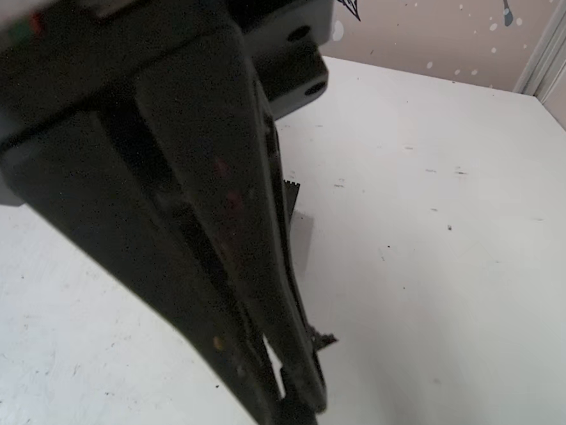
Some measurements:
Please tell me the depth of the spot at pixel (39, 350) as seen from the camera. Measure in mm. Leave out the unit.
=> 249
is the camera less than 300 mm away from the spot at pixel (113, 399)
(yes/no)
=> yes
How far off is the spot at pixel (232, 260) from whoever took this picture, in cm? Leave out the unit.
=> 9.0
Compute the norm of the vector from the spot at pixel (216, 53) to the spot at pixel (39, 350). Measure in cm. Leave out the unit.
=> 23.0
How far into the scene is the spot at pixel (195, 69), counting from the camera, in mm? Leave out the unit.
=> 82
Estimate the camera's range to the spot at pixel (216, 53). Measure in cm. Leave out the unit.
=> 8.2
